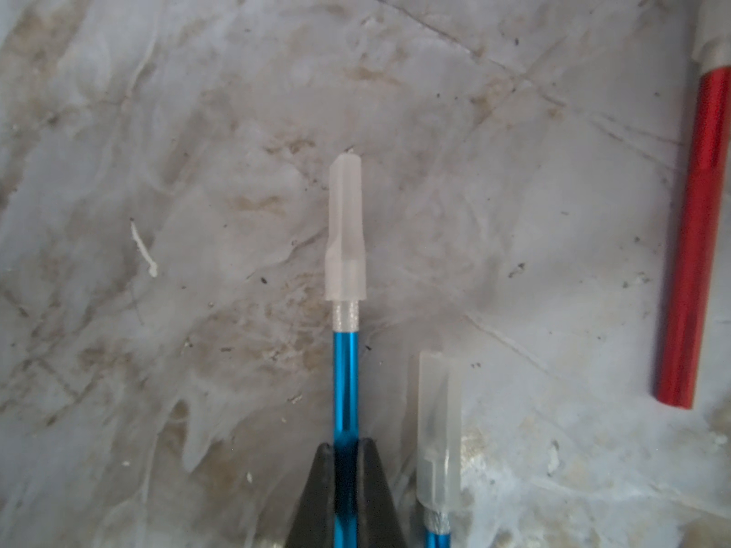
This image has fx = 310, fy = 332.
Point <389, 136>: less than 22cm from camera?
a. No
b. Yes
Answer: b
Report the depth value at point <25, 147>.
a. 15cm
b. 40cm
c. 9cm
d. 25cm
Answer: c
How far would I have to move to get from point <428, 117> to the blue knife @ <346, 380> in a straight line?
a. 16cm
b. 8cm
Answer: b
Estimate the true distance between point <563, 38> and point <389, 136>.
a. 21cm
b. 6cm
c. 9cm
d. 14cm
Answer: b
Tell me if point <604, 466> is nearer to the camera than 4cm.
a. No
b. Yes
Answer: a
